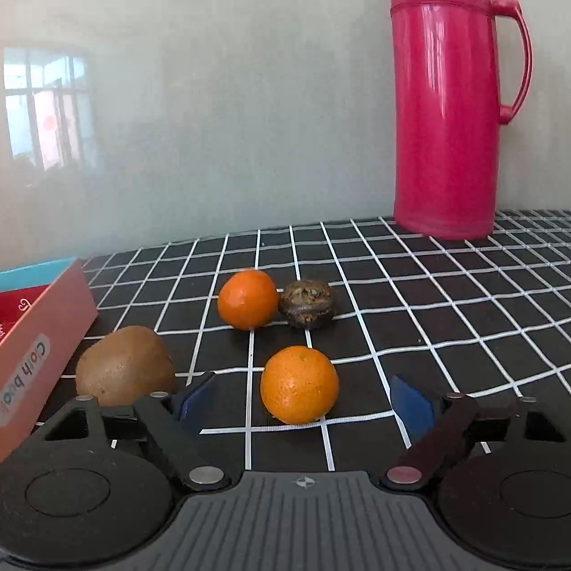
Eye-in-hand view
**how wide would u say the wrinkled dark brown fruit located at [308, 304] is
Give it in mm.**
39 mm

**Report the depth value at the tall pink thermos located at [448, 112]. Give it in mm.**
305 mm

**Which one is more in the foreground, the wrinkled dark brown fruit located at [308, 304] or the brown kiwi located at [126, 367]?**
The brown kiwi

